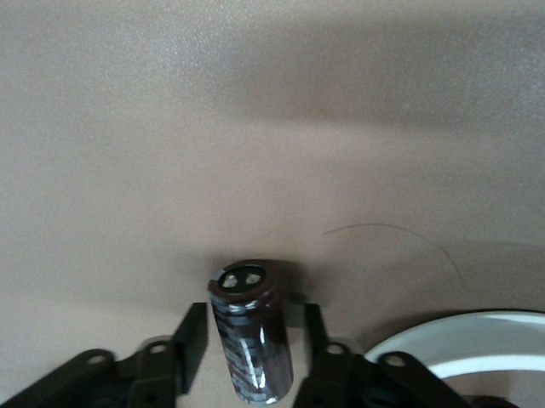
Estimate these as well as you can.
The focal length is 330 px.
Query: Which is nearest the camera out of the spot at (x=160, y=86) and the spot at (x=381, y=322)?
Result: the spot at (x=160, y=86)
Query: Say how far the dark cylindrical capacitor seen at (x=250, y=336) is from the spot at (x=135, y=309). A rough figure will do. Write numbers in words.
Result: seventy-seven millimetres
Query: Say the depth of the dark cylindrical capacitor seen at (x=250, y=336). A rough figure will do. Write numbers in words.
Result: one hundred thirty-six millimetres
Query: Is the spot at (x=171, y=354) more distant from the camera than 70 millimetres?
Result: yep
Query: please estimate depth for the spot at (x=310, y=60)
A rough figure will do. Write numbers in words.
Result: one hundred seventeen millimetres
